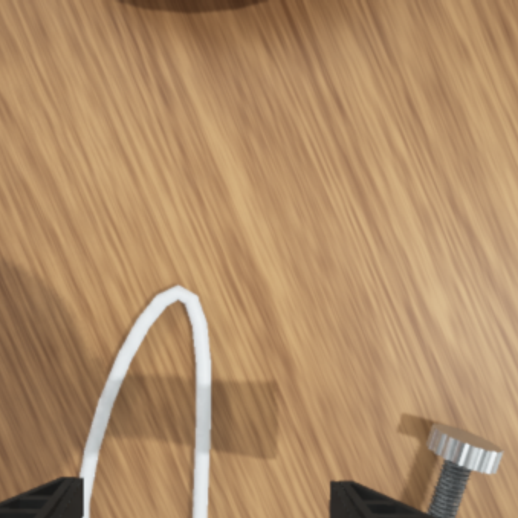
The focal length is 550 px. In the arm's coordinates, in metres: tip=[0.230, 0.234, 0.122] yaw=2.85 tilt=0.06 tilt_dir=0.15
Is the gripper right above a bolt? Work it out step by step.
Bolt: at (457, 465)
Spot straight below the gripper: (213, 451)
Offset right in the image ~ 0.070 m
Offset up in the image ~ 0.003 m
Image right, in the arm's axes = (cos(yaw), sin(yaw)) = (cos(2.85), sin(2.85)) = (-0.958, 0.287)
Image up, in the arm's axes = (-sin(yaw), cos(yaw)) = (-0.287, -0.958)
Move = offset right * image right + offset up * image up = 0.070 * (-0.958, 0.287) + 0.003 * (-0.287, -0.958) = (-0.068, 0.017) m
New position = tip + move = (0.230, 0.234) + (-0.068, 0.017) = (0.162, 0.251) m
Distance to move = sqrt((-0.068)**2 + 0.017**2) = 0.070 m
Lined up (within 0.02 m)? 0.070 >= 0.02, so no
